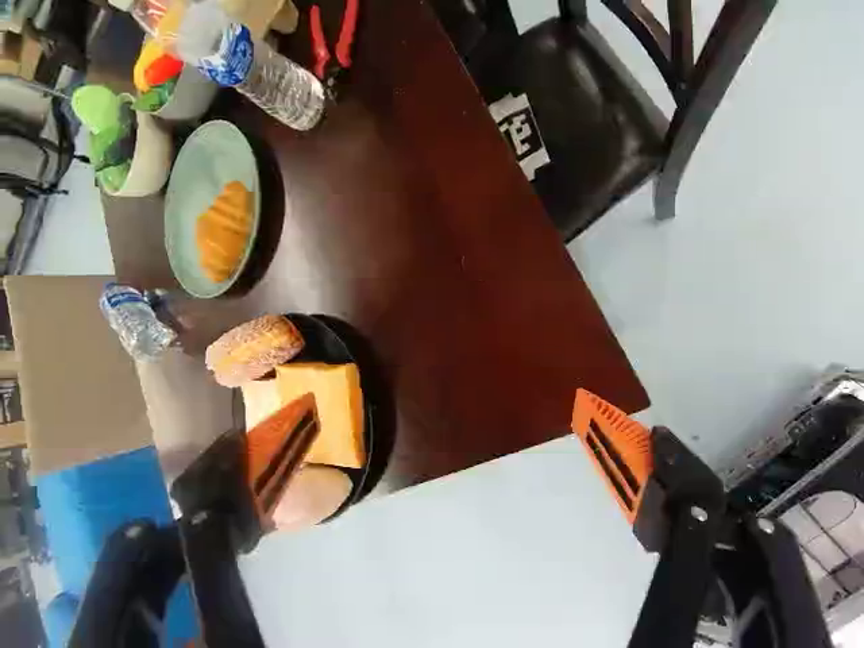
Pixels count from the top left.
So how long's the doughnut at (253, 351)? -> 11.2 centimetres
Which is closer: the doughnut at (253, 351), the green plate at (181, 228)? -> the doughnut
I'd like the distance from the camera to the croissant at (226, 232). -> 42.7 centimetres
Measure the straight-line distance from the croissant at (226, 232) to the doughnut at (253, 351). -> 18.6 centimetres
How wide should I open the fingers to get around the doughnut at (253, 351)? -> 6.5 centimetres
